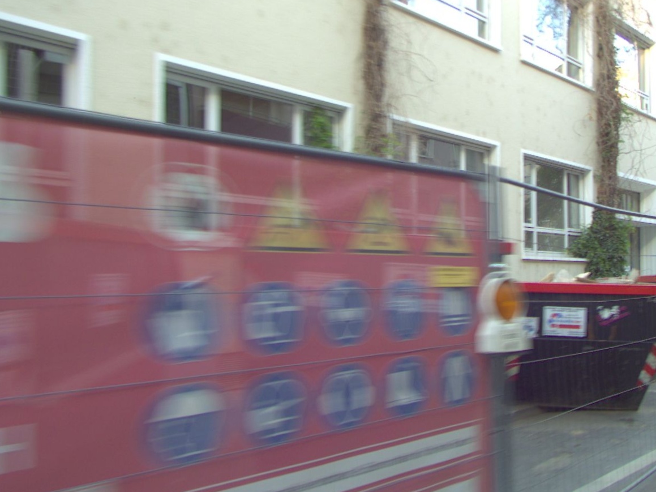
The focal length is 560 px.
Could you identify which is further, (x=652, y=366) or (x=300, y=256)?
(x=652, y=366)

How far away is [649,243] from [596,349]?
11.1m

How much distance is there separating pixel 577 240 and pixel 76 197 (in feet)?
41.7

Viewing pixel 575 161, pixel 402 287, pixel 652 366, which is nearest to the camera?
pixel 402 287

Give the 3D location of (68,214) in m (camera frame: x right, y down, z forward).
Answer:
(-0.74, -0.09, 1.68)

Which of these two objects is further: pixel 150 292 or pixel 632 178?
pixel 632 178

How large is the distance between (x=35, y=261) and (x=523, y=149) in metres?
10.7

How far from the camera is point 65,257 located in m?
1.66

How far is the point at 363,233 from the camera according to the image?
229 centimetres

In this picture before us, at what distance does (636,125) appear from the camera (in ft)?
46.1

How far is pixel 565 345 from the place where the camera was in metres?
5.85

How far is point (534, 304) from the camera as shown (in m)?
5.82

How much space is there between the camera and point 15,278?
5.17ft

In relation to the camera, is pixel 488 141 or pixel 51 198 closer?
pixel 51 198

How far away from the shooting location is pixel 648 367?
8813 millimetres

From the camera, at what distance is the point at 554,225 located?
13.7 m

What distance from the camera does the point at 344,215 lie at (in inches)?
85.3

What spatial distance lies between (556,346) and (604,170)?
28.4ft

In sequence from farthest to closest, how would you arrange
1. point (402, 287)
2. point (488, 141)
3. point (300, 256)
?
1. point (488, 141)
2. point (402, 287)
3. point (300, 256)

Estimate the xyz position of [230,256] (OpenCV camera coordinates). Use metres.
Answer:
(-0.33, 0.04, 1.94)

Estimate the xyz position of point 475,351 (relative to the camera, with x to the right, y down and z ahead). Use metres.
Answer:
(2.68, 1.84, 9.99)

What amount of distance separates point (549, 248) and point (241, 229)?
13.3m

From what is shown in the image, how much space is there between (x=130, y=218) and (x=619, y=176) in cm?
1332
